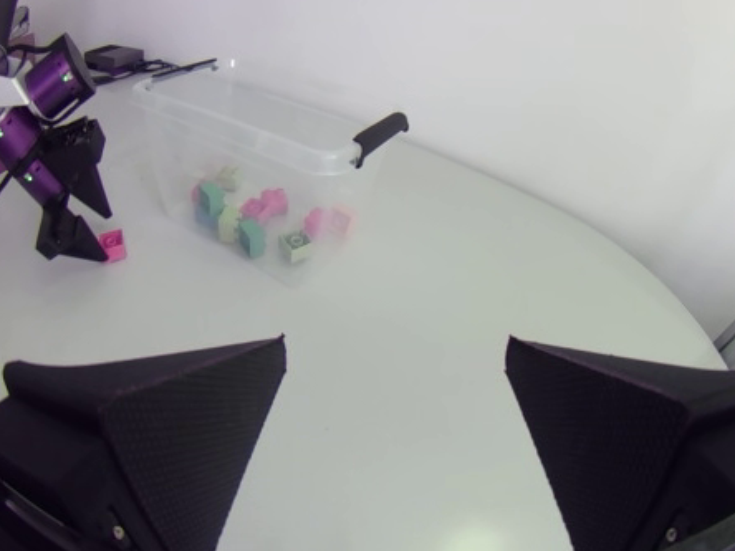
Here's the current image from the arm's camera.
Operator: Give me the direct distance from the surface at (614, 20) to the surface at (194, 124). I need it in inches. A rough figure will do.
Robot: 27 in
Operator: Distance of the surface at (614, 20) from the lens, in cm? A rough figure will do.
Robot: 44 cm
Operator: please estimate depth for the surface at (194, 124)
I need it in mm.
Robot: 298 mm
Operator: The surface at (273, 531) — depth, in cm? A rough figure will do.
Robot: 23 cm
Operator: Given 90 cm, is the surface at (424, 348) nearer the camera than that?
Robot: Yes
